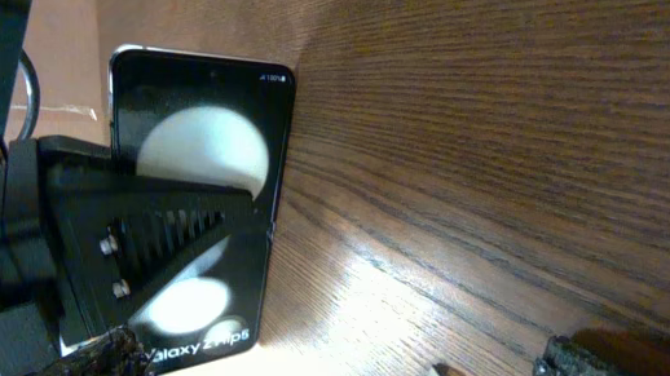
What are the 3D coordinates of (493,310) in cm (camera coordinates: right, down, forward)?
(4.1, 3.2, 10.7)

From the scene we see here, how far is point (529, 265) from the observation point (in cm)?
9.7

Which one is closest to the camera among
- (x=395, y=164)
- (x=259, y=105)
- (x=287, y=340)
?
(x=395, y=164)

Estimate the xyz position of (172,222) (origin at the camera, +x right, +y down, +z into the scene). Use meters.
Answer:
(-0.068, 0.015, 0.178)

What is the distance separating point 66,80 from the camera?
765mm

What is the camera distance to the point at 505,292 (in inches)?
4.07

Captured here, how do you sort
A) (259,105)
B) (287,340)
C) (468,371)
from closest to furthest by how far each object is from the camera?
(468,371) → (259,105) → (287,340)

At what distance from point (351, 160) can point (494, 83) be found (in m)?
0.06

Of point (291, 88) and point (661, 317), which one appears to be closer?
point (661, 317)

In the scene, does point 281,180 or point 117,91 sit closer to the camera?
point 117,91

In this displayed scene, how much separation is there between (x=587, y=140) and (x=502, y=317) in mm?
48

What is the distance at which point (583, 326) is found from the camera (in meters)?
0.09

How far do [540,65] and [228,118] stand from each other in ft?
0.41

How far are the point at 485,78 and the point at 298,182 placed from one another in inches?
4.04

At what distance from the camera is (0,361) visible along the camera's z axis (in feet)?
0.42

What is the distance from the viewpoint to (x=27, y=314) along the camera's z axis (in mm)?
129

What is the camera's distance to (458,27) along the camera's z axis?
0.11 m

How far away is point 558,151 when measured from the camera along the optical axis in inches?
3.56

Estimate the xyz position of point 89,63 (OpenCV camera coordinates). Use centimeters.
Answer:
(-43.9, -22.2, 76.5)

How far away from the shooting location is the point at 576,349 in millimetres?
81

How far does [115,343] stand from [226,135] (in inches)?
4.33

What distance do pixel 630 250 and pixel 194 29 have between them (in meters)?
0.29

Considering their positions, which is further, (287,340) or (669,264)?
(287,340)
